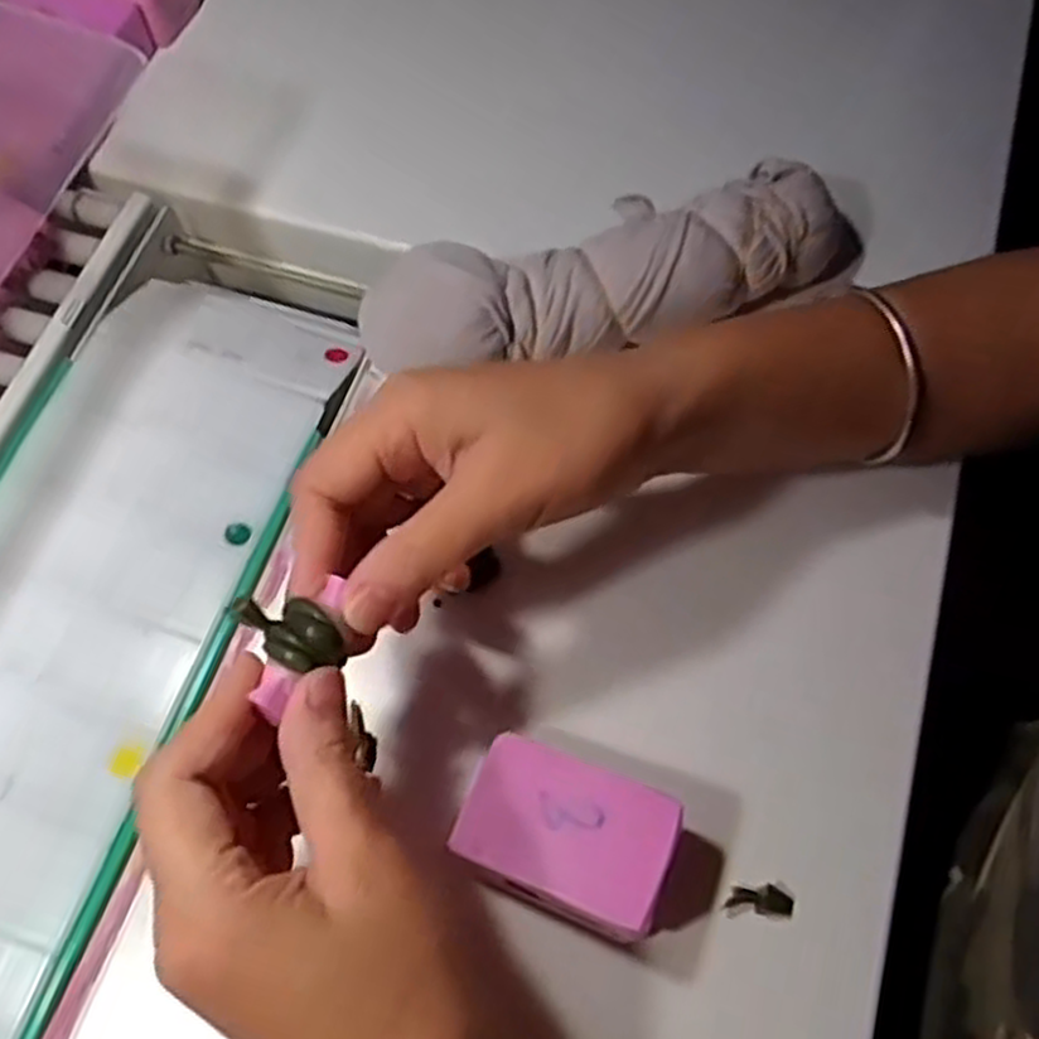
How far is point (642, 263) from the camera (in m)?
0.378
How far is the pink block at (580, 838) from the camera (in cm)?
32.0
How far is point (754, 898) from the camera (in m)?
0.325
